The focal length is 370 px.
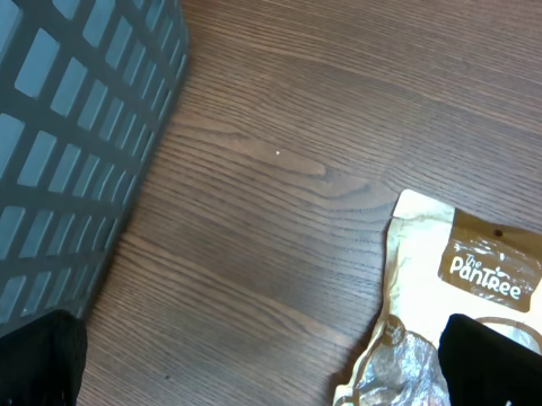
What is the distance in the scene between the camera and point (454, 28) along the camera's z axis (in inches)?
12.89

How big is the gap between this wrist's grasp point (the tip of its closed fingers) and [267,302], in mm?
219

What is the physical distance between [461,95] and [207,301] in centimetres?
28.0

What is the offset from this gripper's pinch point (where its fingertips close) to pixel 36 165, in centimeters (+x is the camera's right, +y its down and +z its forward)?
(-10.3, -5.1, 6.8)

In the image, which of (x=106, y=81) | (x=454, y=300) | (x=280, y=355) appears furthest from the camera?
(x=280, y=355)

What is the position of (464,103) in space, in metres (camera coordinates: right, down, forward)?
(0.165, -0.085, 0.318)

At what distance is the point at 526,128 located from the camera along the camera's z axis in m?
0.312

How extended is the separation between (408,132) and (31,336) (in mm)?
308

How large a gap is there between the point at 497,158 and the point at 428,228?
0.088 metres

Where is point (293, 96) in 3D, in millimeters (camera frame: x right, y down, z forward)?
(19, -95, 329)

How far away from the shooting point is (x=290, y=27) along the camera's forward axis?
13.30 inches

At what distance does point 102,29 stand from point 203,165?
160 millimetres

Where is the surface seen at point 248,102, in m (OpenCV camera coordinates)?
(-0.020, -0.091, 0.331)

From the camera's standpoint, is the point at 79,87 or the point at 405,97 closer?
the point at 79,87

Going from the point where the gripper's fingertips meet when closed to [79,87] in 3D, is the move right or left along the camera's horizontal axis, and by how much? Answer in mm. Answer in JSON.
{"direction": "left", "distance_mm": 88}

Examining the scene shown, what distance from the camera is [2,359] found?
67 millimetres

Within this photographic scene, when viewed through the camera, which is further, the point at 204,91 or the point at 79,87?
the point at 204,91

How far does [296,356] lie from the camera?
0.302 metres

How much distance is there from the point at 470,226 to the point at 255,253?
0.172 meters

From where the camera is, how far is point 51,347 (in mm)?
82

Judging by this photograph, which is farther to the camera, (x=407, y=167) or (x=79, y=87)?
(x=407, y=167)

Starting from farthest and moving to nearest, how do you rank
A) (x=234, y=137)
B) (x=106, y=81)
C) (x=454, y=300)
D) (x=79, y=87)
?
(x=234, y=137) → (x=454, y=300) → (x=106, y=81) → (x=79, y=87)

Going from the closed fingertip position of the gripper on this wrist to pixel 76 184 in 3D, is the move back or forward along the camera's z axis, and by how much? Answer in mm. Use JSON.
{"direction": "forward", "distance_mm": 106}

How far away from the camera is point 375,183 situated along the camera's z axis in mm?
315

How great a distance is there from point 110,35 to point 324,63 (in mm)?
200

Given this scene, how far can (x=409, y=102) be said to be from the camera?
1.055 feet

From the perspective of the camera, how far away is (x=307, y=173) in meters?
0.320
